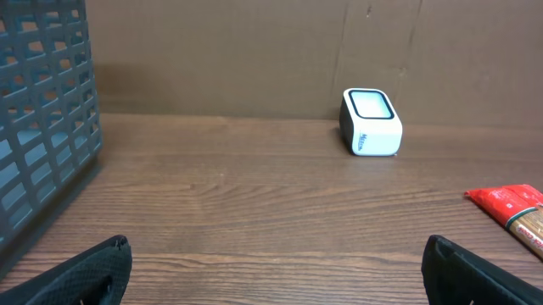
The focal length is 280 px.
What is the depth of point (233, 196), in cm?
37.8
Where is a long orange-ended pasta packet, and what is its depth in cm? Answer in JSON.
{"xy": [512, 202], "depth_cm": 35.3}
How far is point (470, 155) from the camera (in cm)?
52.0
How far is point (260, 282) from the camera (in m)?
0.267
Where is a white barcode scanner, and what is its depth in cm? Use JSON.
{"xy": [370, 124], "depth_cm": 47.5}
